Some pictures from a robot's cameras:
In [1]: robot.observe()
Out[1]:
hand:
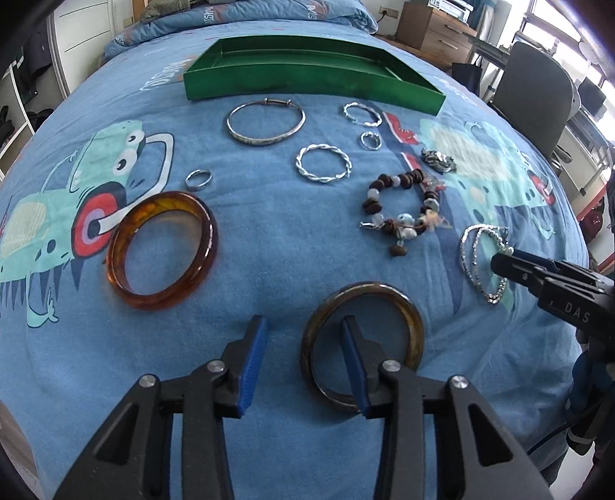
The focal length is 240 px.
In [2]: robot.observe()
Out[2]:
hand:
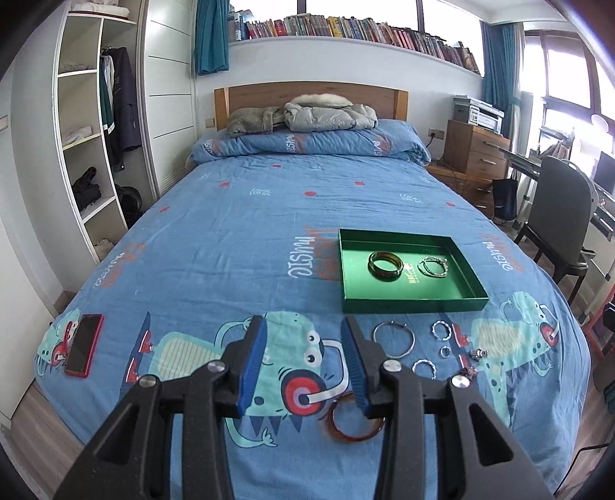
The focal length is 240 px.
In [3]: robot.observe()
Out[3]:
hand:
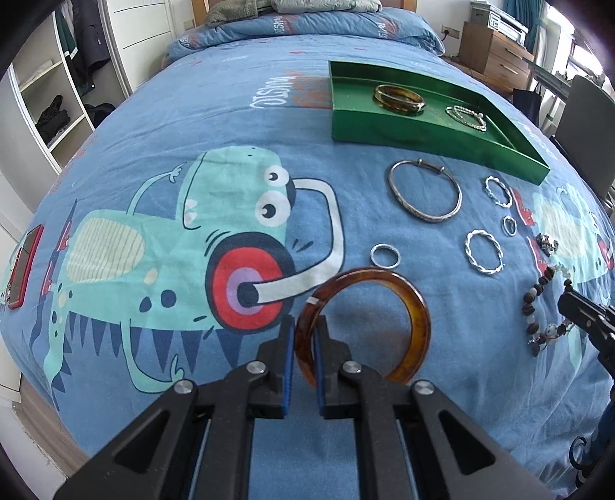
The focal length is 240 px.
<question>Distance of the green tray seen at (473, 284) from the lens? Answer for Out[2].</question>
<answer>41.4 centimetres</answer>
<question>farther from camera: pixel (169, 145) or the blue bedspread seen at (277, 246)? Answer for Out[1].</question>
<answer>Pixel (169, 145)</answer>
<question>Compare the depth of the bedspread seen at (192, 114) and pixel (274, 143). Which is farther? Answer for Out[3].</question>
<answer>The bedspread seen at (192, 114)</answer>
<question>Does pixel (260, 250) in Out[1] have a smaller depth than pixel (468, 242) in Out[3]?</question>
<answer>Yes</answer>
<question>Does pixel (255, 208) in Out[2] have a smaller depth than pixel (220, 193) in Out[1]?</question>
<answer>No</answer>
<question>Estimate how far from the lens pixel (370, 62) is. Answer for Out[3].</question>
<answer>41.4 centimetres</answer>
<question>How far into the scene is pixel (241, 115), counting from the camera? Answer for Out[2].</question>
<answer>127.7 centimetres</answer>
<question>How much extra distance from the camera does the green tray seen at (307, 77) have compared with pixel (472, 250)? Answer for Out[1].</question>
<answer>3.8 centimetres</answer>
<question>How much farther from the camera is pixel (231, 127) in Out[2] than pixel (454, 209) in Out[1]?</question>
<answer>109.6 centimetres</answer>
